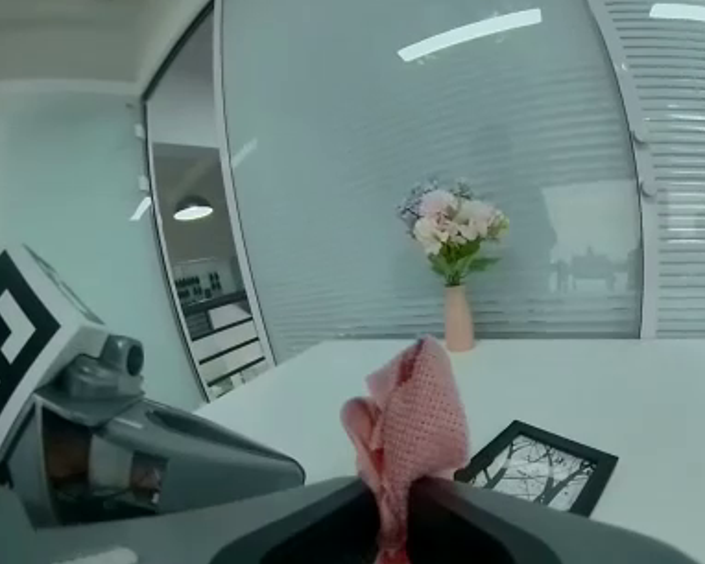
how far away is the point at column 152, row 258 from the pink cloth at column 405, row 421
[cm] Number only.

186.1

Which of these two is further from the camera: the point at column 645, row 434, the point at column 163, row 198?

point at column 163, row 198

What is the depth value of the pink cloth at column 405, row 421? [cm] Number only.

9.3

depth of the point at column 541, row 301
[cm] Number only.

47.0

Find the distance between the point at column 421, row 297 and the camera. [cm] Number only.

62.5

